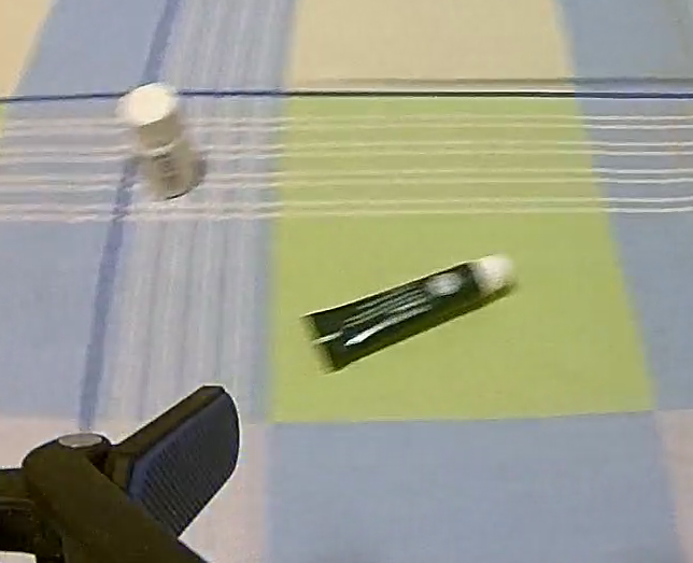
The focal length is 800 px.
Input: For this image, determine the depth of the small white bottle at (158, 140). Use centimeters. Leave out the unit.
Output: 32.6
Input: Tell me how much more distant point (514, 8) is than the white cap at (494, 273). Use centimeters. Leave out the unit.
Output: 10.3
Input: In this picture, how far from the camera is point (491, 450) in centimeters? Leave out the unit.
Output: 28.5
